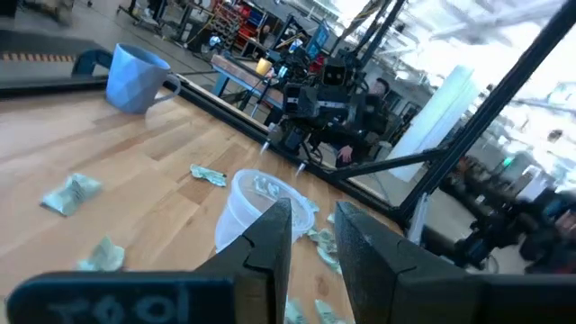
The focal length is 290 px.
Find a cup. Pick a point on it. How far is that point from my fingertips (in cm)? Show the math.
Where the fingertips would meet: at (316, 216), depth ≈ 11.0 cm
Cup: at (139, 75), depth ≈ 48.2 cm
Forward = object depth - fingertip depth = 48.2 - 11.0 = 37.2 cm
Right of the fingertips ≈ -26.1 cm
Down from the fingertips ≈ -16.8 cm
Distance = sqrt(forward^2 + right^2 + down^2) = sqrt(37.2^2 + (-26.1)^2 + (-16.8)^2) = 48.4 cm
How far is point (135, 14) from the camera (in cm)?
446.4
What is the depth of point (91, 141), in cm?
38.9
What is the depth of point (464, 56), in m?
3.785
